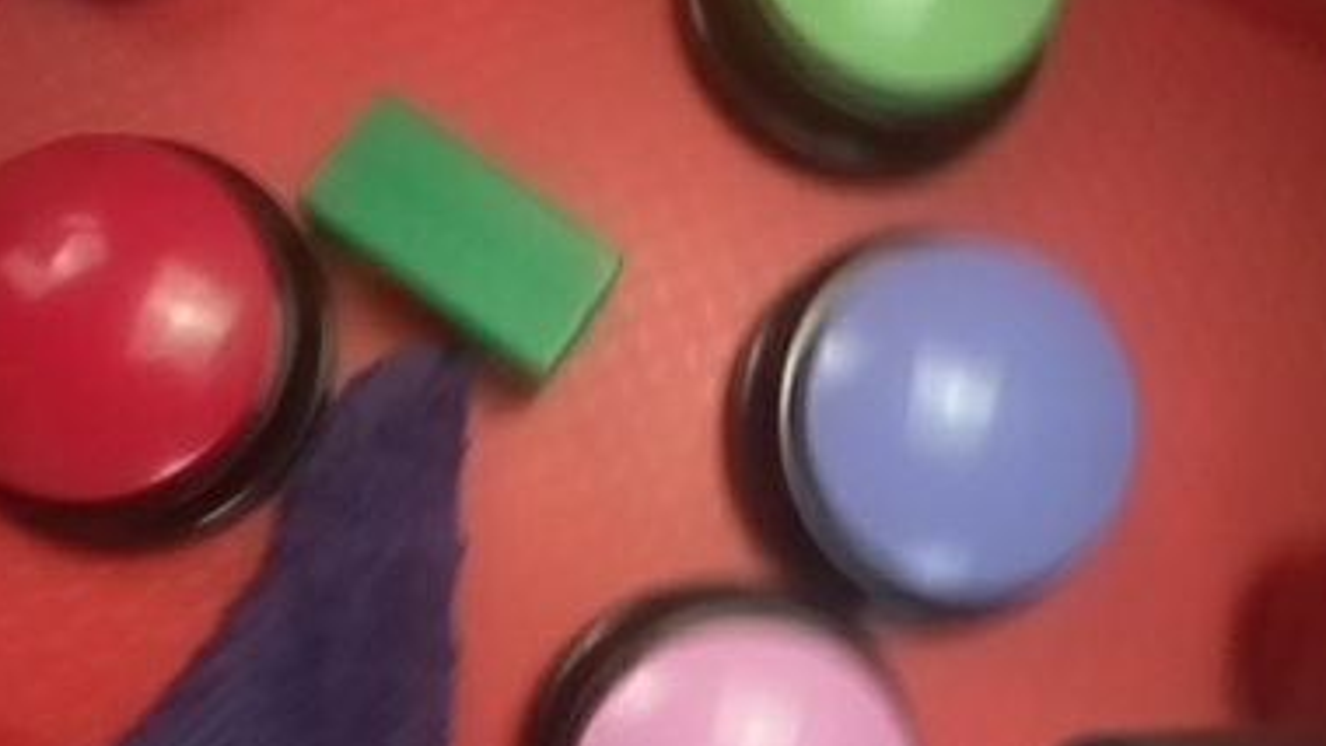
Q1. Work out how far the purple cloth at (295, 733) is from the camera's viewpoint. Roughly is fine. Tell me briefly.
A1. 9 inches or so.

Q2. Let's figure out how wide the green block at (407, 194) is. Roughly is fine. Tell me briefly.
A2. Maybe 1 inch.

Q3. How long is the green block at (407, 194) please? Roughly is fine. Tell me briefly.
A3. I'd put the green block at (407, 194) at 2 inches.

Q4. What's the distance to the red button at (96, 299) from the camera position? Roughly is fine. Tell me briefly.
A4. 8 inches.

